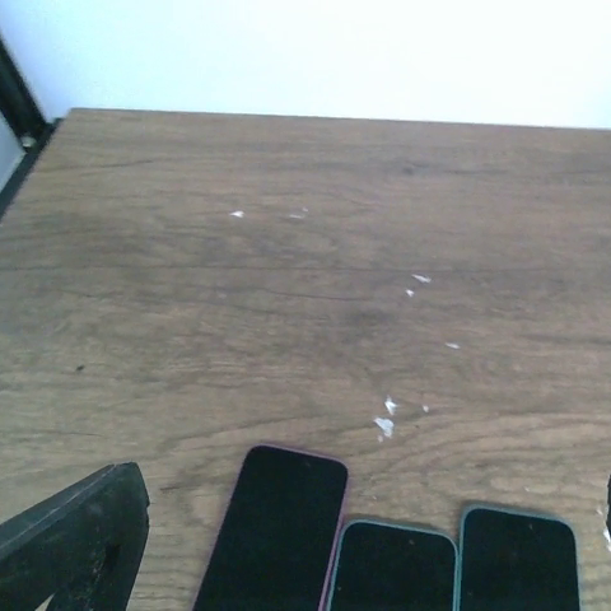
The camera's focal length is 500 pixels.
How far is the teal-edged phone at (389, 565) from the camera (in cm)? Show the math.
Physical span ≈ 7.1 cm
Opposite edges: (335, 565), (456, 565)
Apparent span = 456 − 335 = 121 px
Depth = focal length × physical span / apparent span = 500 × 7.1 / 121 = 29.3 cm
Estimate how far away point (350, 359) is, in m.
0.384
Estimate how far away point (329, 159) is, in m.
0.526
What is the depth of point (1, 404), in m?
0.349
